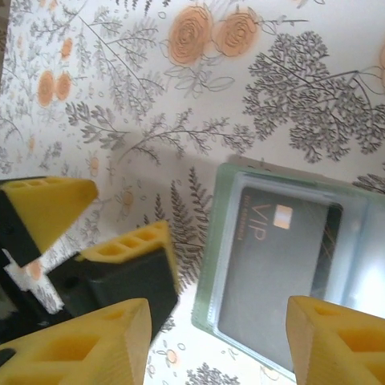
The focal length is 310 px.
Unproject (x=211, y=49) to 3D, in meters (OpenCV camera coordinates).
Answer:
(0.012, -0.093, 0.202)

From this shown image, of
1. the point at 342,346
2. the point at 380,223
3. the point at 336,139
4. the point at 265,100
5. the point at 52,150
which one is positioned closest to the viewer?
the point at 342,346

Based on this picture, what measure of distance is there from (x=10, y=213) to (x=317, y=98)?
7.93 inches

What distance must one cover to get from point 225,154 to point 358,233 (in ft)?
0.30

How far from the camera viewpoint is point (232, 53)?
7.50 inches

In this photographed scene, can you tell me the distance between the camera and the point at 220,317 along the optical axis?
192mm

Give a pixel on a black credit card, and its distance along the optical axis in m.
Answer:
(277,265), 0.158 m

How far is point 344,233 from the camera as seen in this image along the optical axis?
0.14 m

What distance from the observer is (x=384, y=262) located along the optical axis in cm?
12.6

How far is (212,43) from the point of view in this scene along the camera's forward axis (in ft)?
0.66

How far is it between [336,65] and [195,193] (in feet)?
0.36

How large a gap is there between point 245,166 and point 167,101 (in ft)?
0.28

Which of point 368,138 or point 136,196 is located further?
point 136,196

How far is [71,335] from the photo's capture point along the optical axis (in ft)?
0.24

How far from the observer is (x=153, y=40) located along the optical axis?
0.787ft

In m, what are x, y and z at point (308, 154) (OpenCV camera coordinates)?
(0.060, -0.020, 0.157)

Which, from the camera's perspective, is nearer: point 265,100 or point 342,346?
point 342,346

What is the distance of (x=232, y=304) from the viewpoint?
0.18 m

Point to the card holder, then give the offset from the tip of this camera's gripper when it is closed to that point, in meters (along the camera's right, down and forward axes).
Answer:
(228, 240), offset (0.014, -0.006, 0.097)
